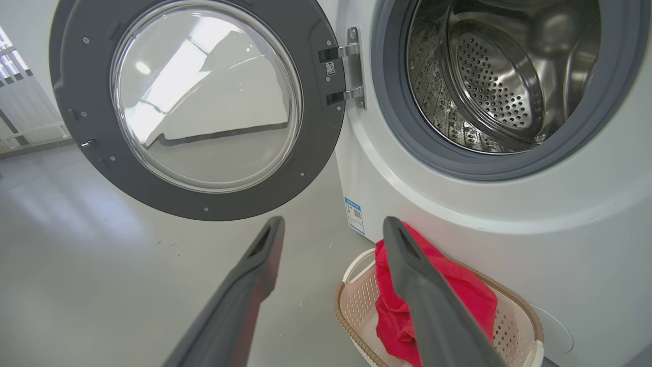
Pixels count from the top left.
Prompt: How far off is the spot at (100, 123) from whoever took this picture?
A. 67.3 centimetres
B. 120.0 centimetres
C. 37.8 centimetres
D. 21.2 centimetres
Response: C.

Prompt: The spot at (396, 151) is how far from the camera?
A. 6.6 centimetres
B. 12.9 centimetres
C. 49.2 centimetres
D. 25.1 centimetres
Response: C.

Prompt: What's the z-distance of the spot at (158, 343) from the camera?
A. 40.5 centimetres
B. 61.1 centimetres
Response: B.

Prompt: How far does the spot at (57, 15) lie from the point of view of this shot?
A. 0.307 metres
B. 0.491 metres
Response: A.

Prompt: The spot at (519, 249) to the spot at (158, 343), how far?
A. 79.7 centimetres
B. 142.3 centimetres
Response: A.

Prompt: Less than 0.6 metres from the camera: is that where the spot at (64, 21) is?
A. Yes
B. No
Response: A.

